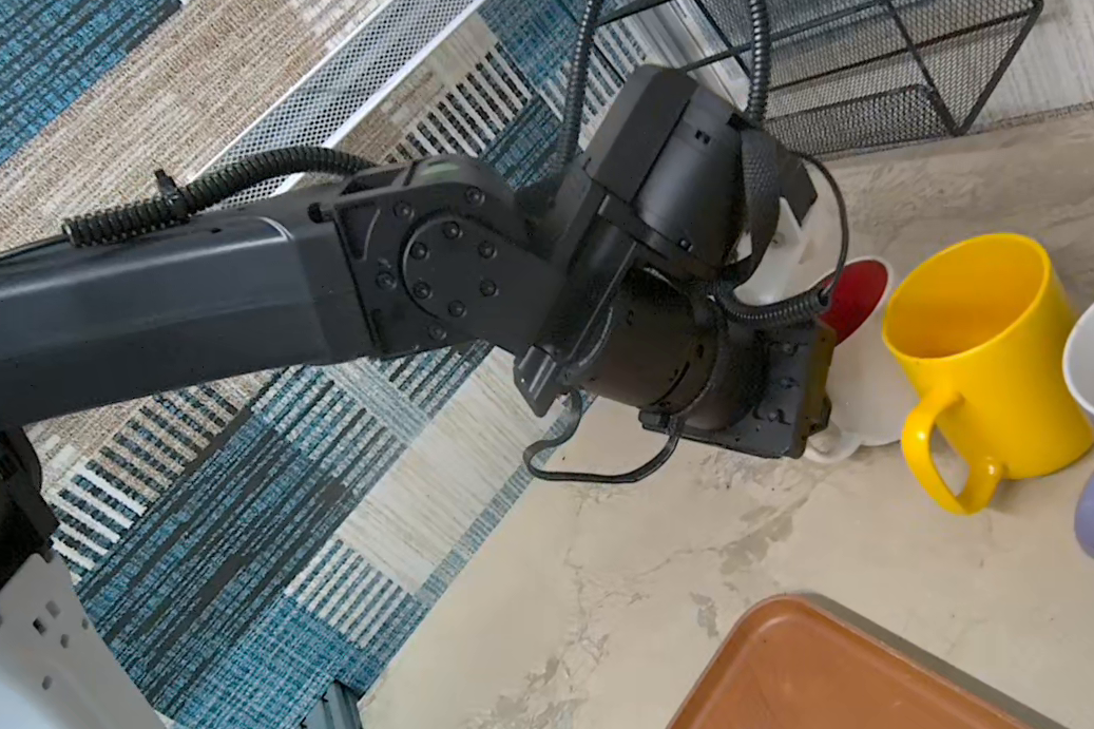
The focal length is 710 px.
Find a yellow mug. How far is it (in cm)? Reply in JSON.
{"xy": [956, 321], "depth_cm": 38.5}
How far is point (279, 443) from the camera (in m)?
0.691
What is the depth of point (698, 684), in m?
0.412
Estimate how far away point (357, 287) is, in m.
0.245
